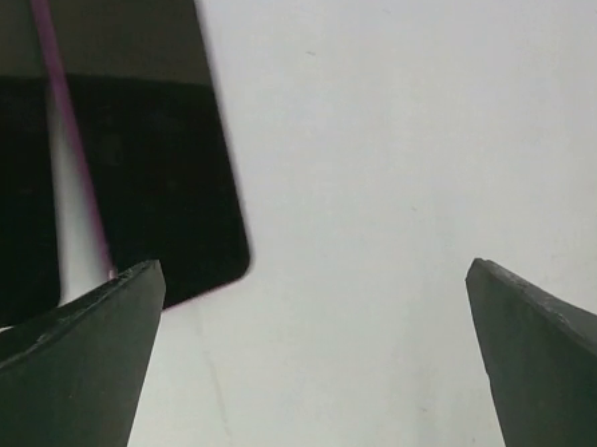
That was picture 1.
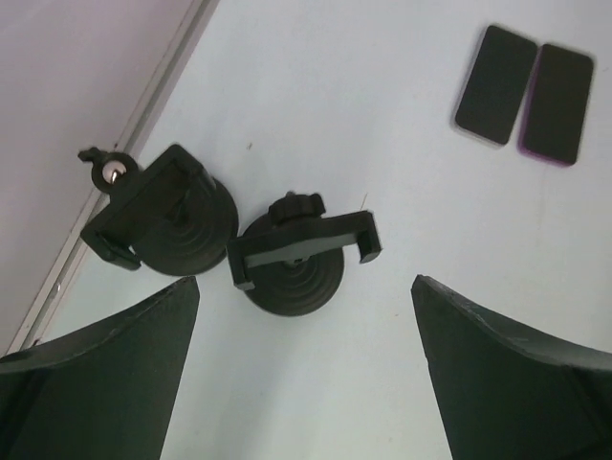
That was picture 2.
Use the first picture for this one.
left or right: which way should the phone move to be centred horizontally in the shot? right
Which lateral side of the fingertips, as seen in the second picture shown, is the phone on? right
